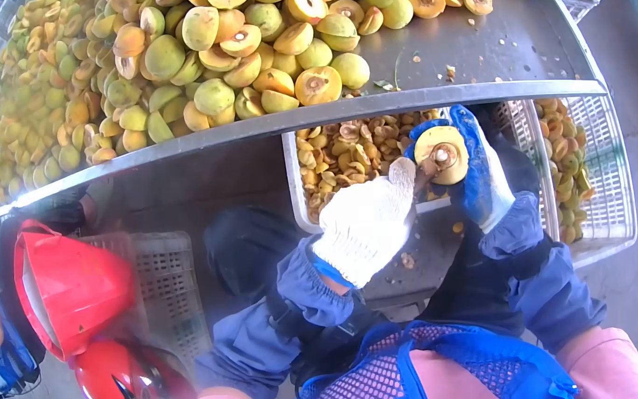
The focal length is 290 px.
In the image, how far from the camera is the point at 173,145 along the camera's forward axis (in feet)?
1.294

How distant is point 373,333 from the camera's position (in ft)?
1.210

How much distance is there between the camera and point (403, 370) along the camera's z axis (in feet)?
0.681

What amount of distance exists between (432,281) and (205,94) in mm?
719

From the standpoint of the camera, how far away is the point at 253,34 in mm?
331

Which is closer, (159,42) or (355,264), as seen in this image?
(355,264)

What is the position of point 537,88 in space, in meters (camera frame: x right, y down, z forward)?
(0.339, -0.171, 0.328)

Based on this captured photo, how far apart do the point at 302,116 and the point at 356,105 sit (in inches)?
2.85

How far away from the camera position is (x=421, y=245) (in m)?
0.739

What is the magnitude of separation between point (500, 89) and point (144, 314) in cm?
84.7

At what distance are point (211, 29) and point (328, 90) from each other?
0.185 m

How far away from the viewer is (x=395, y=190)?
0.279m

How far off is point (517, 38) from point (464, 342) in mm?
533

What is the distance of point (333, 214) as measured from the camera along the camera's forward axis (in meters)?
0.298

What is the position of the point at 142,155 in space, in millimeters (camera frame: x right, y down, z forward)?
(-286, -65, 397)

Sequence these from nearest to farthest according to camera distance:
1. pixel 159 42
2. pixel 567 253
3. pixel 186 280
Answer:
pixel 567 253, pixel 159 42, pixel 186 280

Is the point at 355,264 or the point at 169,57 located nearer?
the point at 355,264

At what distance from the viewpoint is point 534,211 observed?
0.226 m

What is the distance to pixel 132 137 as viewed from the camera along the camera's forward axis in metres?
0.404

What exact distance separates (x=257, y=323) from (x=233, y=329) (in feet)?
0.100

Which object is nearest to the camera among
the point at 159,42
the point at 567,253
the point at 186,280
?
the point at 567,253

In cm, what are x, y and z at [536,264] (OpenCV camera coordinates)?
(24.2, 7.8, 25.1)

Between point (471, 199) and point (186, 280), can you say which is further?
point (186, 280)
